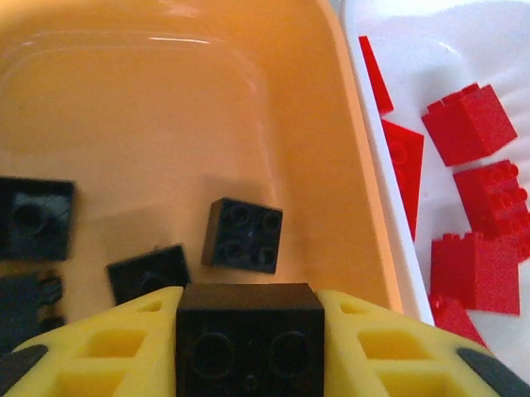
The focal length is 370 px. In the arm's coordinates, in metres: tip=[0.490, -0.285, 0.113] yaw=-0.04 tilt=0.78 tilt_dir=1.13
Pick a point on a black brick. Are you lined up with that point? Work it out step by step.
Black brick: pixel (250, 333)
Going straight down, the gripper lands at: (250, 309)
Offset right in the picture ≈ -0.006 m
Offset up in the picture ≈ -0.003 m
Picture right, in the arm's axes = (cos(yaw), sin(yaw)) = (cos(-0.04), sin(-0.04)) = (0.999, -0.040)
Picture up, in the arm's axes = (-sin(yaw), cos(yaw)) = (0.040, 0.999)
Move = offset right × picture right + offset up × picture up = -0.006 × (0.999, -0.040) + (-0.003) × (0.040, 0.999) = (-0.006, -0.003) m
Target = tip + move = (0.490, -0.285) + (-0.006, -0.003) = (0.484, -0.288) m
Length of the move = √((-0.006)² + (-0.003)²) = 0.007 m
Lined up (within 0.02 m)? 0.007 < 0.02, so yes
